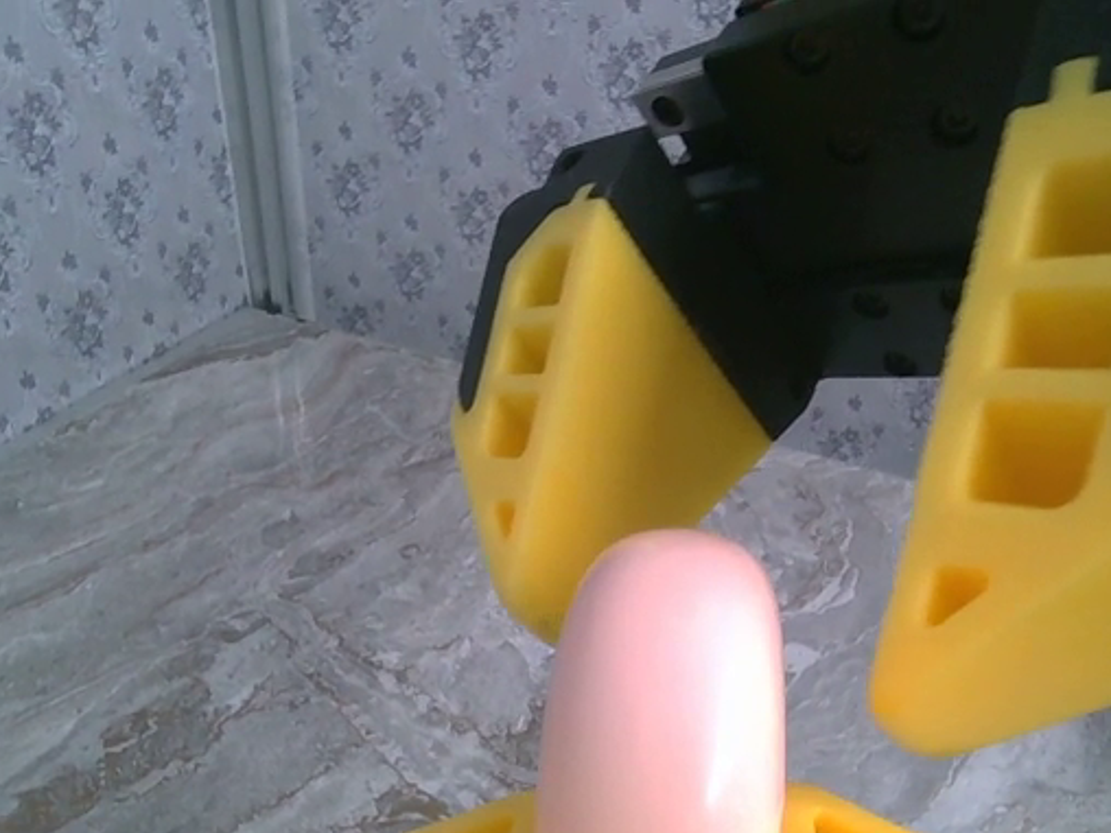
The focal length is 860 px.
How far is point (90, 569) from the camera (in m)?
0.465
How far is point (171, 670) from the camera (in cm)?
42.1
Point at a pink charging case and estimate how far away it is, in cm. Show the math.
Pixel: (657, 759)
Endpoints: (539, 787), (784, 787)
Size in the image = 784 − 539 = 245 px
Actual size ≈ 1.9 cm
Depth = focal length × actual size ÷ size in the image = 860 × 1.9 ÷ 245 = 6.7 cm
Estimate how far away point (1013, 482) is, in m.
0.076
